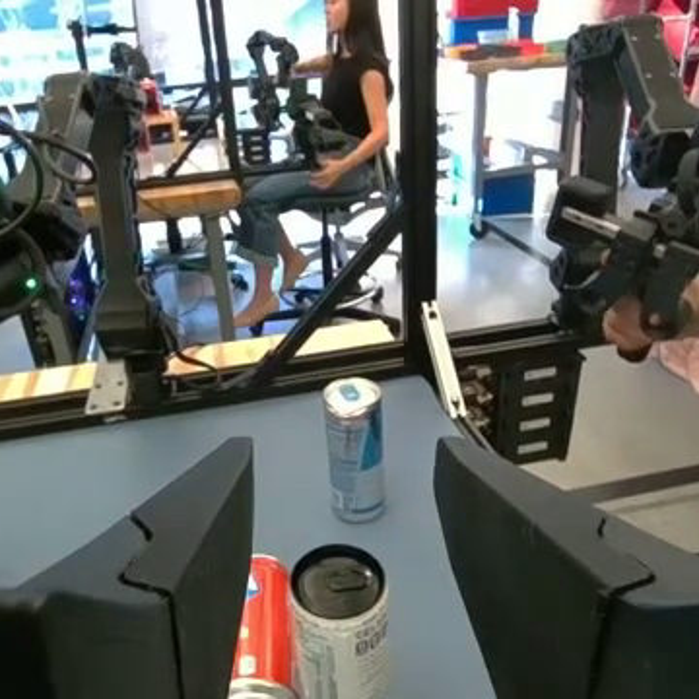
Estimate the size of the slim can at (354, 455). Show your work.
Real span ≈ 13.8 cm
Edges: (351, 379), (357, 520)
Apparent span = √((357 − 351)² + (520 − 379)²) = 141 px
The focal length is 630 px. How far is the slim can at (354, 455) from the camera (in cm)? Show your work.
Distance = focal length × real span / apparent span = 630 × 13.8 / 141 = 61.7 cm
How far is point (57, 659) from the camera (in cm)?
3.7
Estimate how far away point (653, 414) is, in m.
2.006
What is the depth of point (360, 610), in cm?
33.1
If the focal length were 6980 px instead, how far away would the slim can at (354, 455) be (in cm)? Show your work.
Distance = focal length × real span / apparent span = 6980 × 13.8 / 141 = 683.1 cm
